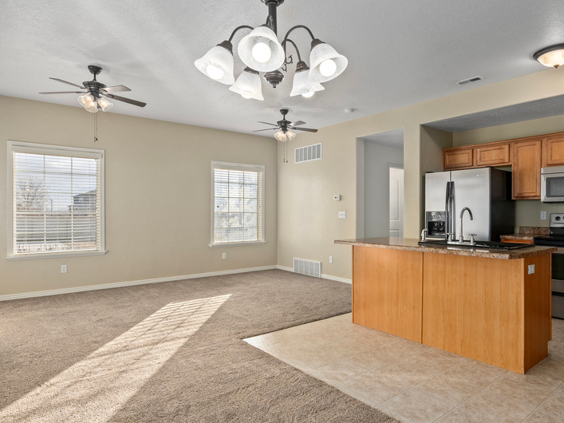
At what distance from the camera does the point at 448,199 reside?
4.77 m

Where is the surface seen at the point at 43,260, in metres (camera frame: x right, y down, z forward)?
(-3.40, 0.71, 5.81)

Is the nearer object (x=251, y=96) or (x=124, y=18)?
(x=251, y=96)

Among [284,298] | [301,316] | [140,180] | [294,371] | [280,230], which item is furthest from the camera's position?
[280,230]

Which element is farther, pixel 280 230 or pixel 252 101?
pixel 280 230

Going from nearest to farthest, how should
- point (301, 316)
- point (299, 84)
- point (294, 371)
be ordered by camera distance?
1. point (299, 84)
2. point (294, 371)
3. point (301, 316)

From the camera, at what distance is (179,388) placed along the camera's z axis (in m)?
2.70

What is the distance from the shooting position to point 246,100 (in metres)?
5.41

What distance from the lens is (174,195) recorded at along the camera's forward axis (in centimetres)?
696

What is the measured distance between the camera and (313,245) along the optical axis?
7.31m

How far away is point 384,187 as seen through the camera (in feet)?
23.4

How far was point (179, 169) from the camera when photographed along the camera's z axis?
7026 mm

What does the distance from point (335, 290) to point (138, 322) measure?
9.41 ft

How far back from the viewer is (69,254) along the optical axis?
5.96 meters

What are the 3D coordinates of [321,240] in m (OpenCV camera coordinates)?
(0.77, 0.55, 7.12)

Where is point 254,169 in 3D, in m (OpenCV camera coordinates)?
(-0.53, -0.86, 7.94)

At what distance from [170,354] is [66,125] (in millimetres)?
4267

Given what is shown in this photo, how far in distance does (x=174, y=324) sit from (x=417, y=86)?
401cm

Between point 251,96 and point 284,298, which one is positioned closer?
point 251,96

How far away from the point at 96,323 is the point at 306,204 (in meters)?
4.23

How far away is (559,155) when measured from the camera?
4.35 m

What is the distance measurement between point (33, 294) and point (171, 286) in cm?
184

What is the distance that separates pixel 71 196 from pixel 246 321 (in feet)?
11.7
